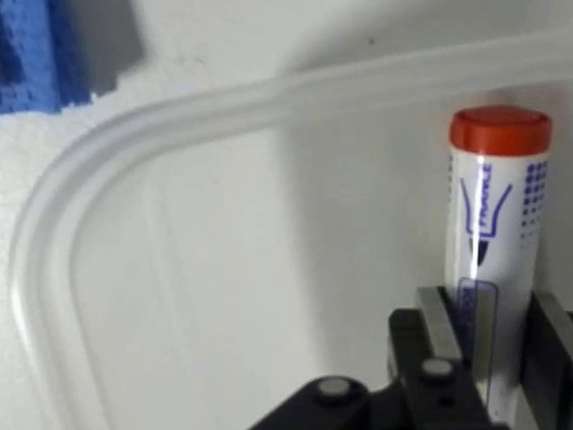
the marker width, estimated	1.9 cm
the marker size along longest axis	5.7 cm
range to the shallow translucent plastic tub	19.2 cm
